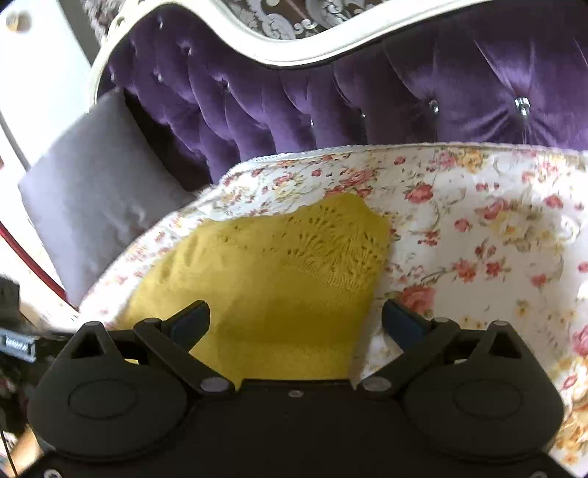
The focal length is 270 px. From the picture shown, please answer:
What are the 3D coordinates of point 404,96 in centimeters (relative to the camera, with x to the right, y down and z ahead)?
(11.4, -15.3, 24.4)

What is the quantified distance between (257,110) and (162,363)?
1.456 feet

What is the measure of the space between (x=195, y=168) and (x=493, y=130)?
57.7 centimetres

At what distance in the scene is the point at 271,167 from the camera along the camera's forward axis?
382mm

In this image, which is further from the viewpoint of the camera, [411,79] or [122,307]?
[122,307]

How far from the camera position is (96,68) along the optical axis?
486 millimetres

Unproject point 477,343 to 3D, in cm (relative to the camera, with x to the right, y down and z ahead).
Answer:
(5.8, 3.3, 6.9)

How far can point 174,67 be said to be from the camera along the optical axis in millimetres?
445

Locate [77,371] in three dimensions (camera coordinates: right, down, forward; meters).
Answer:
(-0.054, 0.032, 0.046)

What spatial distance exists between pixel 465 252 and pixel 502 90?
157mm

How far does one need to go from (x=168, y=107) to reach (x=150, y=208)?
232 millimetres

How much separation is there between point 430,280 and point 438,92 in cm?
18.9

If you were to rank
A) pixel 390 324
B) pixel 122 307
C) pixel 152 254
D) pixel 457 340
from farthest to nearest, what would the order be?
pixel 152 254 > pixel 122 307 > pixel 390 324 > pixel 457 340

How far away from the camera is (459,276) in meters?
0.137

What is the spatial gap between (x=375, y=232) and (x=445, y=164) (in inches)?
4.18

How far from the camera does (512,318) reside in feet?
0.332

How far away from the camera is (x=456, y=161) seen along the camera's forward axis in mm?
202

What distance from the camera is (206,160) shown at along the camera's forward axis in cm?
57.8

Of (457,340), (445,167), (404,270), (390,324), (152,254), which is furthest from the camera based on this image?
(152,254)

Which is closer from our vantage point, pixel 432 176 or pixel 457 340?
pixel 457 340

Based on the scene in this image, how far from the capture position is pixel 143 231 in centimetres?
48.6

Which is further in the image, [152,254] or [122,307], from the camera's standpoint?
[152,254]

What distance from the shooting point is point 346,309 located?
0.144m
